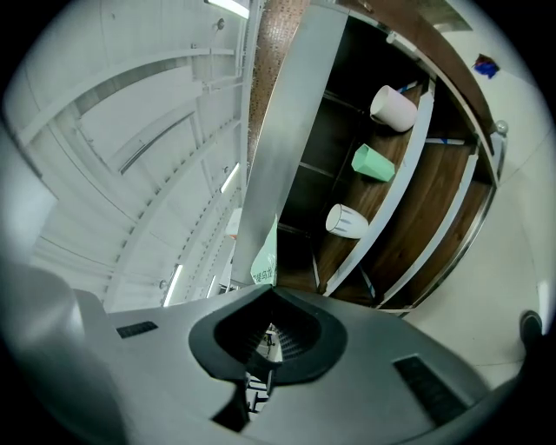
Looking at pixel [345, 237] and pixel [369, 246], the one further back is pixel [345, 237].
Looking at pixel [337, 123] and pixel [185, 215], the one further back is pixel [185, 215].
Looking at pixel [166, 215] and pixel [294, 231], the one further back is pixel [166, 215].
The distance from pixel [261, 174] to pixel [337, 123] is 21.5 inches.
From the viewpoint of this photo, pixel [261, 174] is 8.1 inches away.
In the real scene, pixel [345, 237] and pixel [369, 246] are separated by 4.7 inches, point to point.
